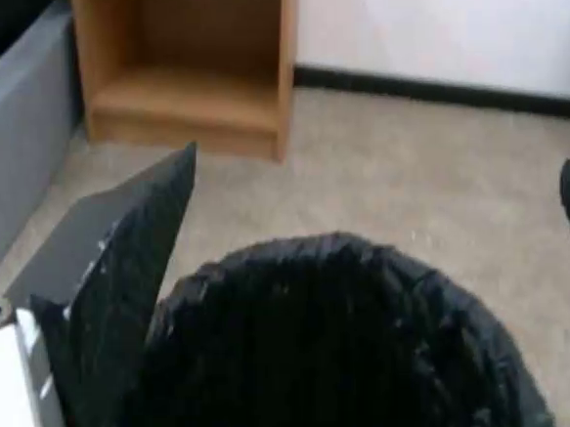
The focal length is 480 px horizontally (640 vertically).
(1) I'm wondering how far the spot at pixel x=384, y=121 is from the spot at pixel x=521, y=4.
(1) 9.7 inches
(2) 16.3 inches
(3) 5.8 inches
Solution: (2)
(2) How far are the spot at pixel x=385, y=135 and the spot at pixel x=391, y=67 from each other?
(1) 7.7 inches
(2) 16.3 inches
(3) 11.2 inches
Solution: (1)
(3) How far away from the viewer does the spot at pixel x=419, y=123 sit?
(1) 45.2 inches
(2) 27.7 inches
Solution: (1)
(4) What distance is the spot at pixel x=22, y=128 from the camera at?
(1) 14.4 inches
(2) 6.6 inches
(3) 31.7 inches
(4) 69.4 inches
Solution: (3)
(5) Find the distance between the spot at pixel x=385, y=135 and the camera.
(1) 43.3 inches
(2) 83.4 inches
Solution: (1)
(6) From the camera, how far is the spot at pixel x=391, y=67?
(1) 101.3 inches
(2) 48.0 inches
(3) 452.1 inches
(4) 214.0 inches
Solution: (2)
